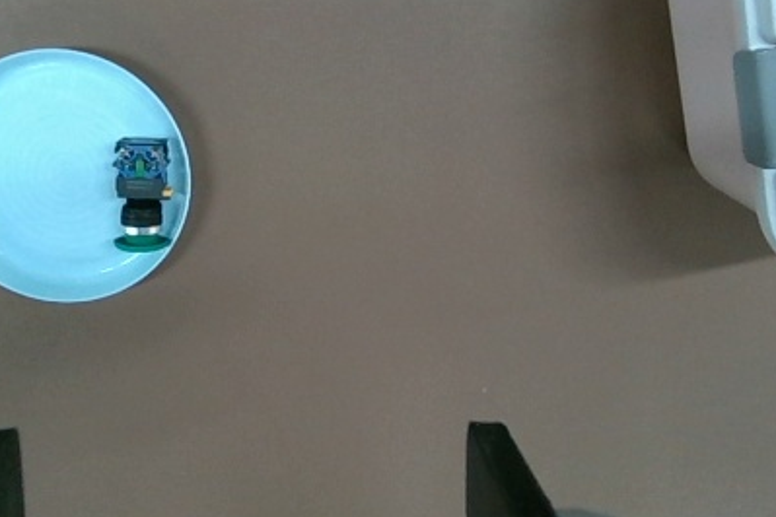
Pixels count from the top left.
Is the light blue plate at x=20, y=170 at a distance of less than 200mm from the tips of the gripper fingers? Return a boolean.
False

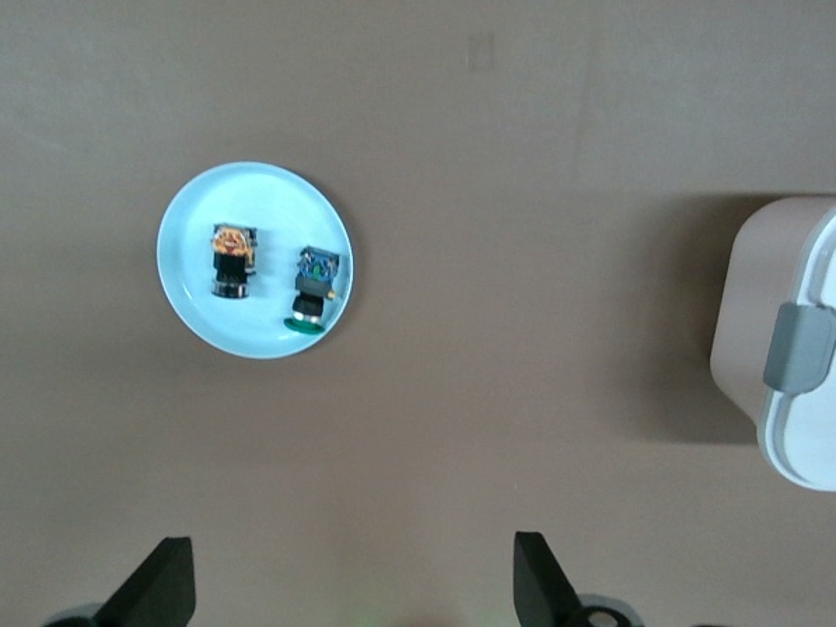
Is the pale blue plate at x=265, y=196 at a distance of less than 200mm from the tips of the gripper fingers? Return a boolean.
False

